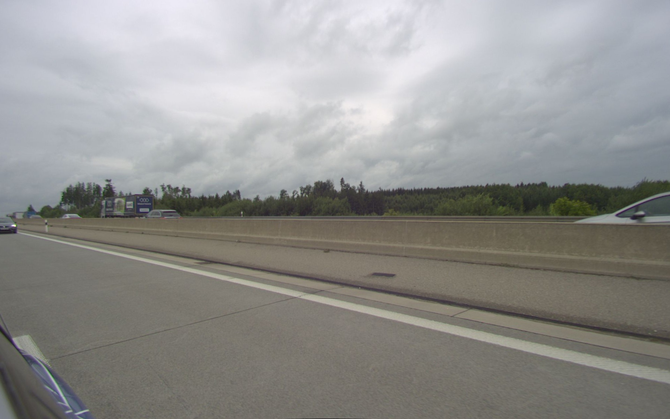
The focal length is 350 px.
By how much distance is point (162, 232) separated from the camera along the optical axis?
18.6 metres

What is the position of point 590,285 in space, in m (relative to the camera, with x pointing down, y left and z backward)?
(1.21, -4.21, -5.61)

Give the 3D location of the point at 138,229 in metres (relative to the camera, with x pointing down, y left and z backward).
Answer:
(1.27, 11.57, -21.05)

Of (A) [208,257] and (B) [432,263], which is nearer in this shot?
(B) [432,263]

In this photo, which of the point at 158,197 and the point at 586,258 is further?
the point at 158,197

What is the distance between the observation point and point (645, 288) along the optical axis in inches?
207

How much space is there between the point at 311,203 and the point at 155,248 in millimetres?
57916

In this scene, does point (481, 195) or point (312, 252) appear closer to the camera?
point (312, 252)

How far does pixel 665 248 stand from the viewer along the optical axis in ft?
18.3

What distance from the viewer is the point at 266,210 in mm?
76319

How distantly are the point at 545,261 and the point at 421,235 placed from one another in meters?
2.64

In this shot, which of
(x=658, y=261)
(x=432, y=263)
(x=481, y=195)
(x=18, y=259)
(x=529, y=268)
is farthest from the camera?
(x=481, y=195)

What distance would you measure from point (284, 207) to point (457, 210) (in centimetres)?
3719

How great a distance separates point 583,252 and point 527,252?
0.90 metres

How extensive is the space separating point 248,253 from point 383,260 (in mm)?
4811

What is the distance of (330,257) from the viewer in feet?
31.4

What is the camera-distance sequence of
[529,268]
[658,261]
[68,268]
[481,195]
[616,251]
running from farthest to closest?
1. [481,195]
2. [68,268]
3. [529,268]
4. [616,251]
5. [658,261]

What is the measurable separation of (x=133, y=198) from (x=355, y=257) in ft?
163

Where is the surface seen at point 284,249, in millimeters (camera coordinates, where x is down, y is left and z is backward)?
(1318, 1497, -11519)

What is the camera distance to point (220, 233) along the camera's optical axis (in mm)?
14733

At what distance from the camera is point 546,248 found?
668cm

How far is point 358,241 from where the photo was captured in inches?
382

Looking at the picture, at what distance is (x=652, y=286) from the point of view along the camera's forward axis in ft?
17.4
